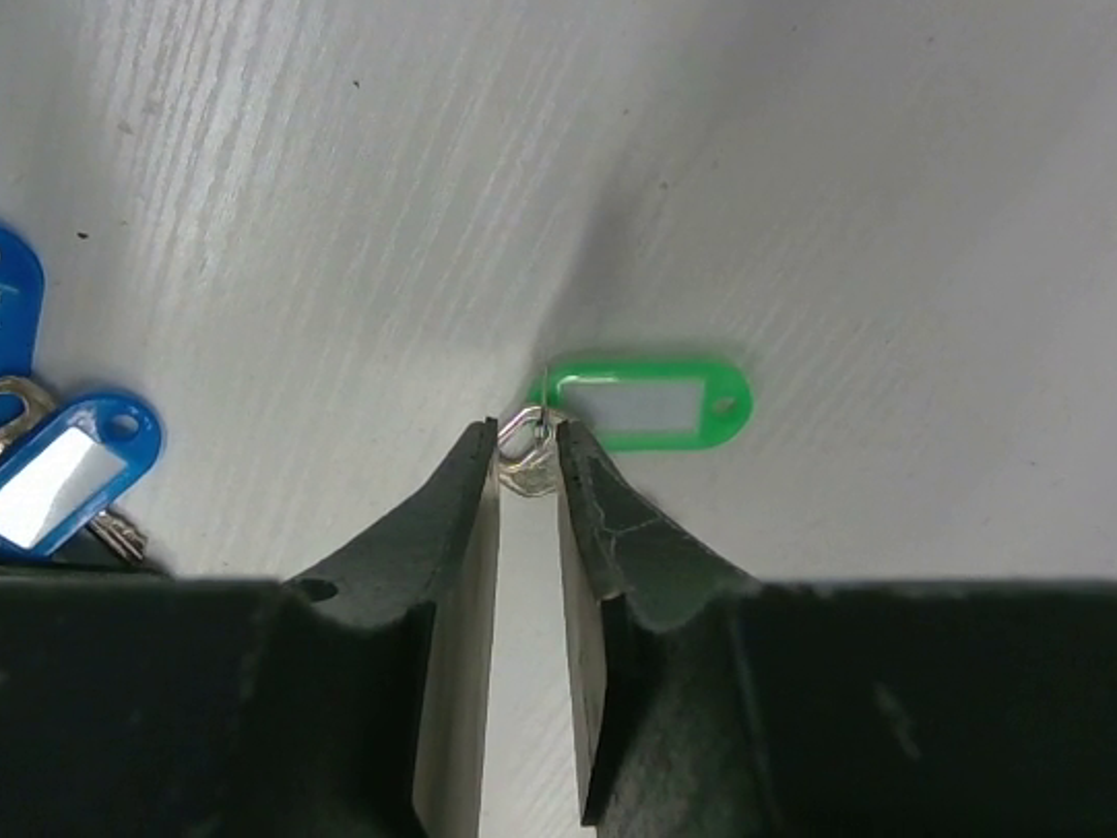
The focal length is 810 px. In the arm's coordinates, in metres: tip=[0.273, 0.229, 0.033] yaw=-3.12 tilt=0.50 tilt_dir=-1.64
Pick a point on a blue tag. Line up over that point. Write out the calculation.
Blue tag: pixel (100, 444)
Where the gripper would land: (523, 377)
Error right in the image ≈ -0.091 m
Error up in the image ≈ -0.012 m
Image right, in the arm's axes = (cos(yaw), sin(yaw)) = (cos(-3.12), sin(-3.12)) = (-1.000, -0.022)
Image up, in the arm's axes = (-sin(yaw), cos(yaw)) = (0.022, -1.000)
Move = error right × image right + error up × image up = -0.091 × (-1.000, -0.022) + (-0.012) × (0.022, -1.000) = (0.091, 0.014) m
Goal = tip + move = (0.273, 0.229) + (0.091, 0.014) = (0.364, 0.243) m
Distance to move = √(0.091² + 0.014²) = 0.092 m
Lined up to begin with (within 0.02 m)? 0.092 ≥ 0.02, so no
